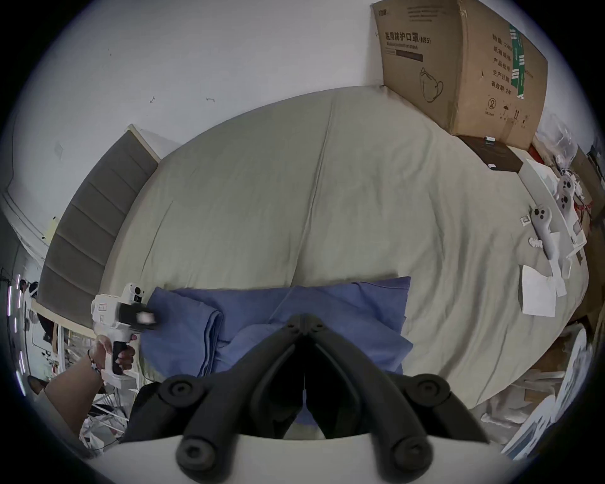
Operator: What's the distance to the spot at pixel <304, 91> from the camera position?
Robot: 71.5 cm
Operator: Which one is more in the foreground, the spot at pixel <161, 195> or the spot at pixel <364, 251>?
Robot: the spot at pixel <364, 251>
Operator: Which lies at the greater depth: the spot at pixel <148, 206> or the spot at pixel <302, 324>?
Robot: the spot at pixel <148, 206>
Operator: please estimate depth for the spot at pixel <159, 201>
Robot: 54.0 cm
